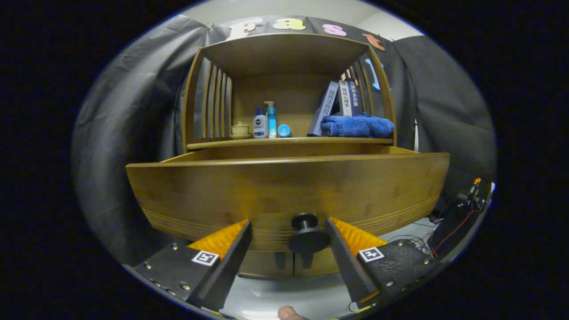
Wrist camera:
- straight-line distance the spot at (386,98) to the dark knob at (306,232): 41.0 cm
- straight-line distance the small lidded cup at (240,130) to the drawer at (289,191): 48.4 cm
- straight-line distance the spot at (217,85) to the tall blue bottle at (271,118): 28.5 cm
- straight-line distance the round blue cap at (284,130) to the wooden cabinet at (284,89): 41.5 cm
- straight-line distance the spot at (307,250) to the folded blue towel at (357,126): 29.8 cm
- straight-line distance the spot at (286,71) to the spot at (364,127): 51.6 cm
